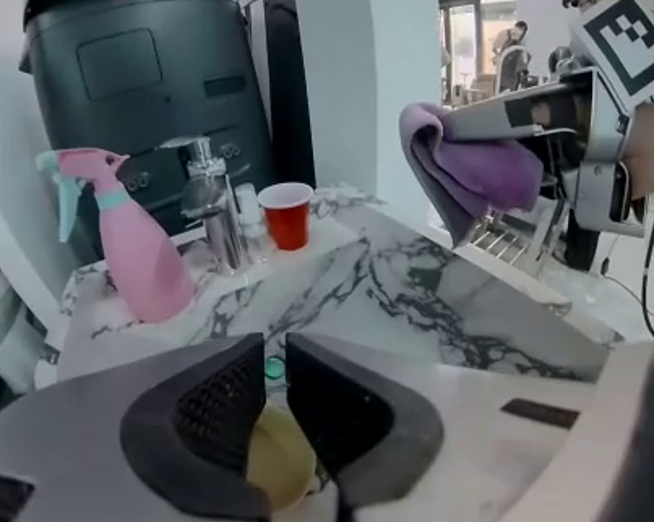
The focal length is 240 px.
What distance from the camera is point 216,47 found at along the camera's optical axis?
1.231ft

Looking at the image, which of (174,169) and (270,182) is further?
(270,182)

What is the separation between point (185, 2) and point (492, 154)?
61.1 centimetres

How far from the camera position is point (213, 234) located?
263mm

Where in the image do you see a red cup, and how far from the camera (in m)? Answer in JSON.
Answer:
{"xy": [286, 213], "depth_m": 0.293}

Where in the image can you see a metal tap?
(216, 206)

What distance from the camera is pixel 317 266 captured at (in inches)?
13.31

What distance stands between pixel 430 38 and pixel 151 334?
0.674m

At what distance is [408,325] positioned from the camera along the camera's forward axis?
0.374 meters

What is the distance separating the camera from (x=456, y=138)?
0.168m

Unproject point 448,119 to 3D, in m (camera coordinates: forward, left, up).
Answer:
(0.164, -0.097, 0.103)

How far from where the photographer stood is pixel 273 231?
1.053 feet

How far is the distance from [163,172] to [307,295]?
0.404 meters

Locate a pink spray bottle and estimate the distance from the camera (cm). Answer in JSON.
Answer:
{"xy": [140, 252], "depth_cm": 19.3}

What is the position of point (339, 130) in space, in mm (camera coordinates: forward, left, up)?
(484, -36, 278)

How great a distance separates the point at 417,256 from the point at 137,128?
1.795 ft

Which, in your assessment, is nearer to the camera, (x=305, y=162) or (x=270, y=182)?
(x=270, y=182)

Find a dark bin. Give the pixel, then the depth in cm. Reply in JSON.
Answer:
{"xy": [151, 68], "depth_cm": 30.8}

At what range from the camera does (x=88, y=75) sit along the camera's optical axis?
23.6cm

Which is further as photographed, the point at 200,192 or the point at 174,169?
the point at 174,169

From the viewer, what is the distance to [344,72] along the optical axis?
388 mm

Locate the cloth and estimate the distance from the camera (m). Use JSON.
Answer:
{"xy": [476, 161], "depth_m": 0.170}

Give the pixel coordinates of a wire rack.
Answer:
[521, 237]
